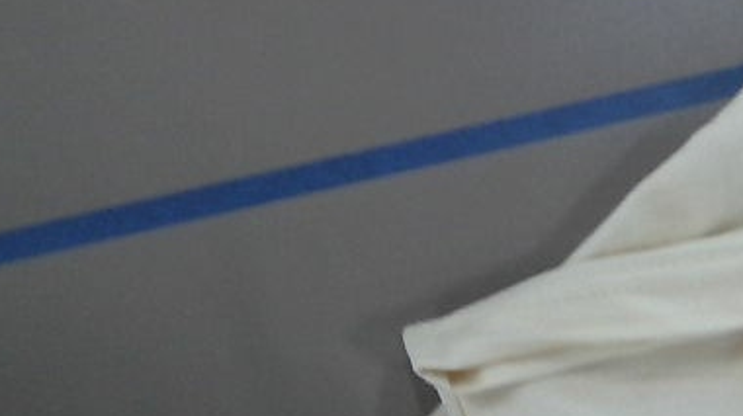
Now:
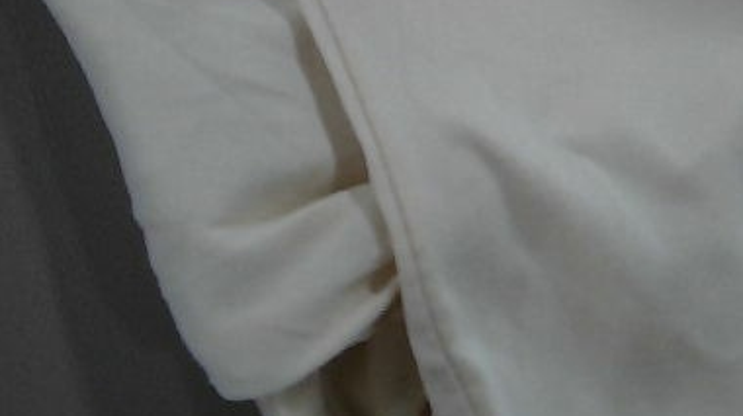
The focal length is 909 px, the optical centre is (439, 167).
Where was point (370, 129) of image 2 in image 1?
out of view
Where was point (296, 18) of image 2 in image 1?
out of view
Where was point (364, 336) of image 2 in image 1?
out of view
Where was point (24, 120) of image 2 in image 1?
out of view
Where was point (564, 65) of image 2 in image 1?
out of view
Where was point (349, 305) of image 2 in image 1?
out of view
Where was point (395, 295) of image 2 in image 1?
out of view
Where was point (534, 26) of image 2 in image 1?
out of view
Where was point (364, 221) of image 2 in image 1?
out of view
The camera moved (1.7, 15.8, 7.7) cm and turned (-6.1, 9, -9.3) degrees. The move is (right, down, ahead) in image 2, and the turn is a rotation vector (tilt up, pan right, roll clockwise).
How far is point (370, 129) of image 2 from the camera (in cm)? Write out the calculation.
In image 1: out of view, so can't triangulate
Depth by eye ≈ 15.3 cm
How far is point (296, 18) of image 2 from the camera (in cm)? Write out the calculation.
In image 1: out of view, so can't triangulate
Depth by eye ≈ 16.2 cm
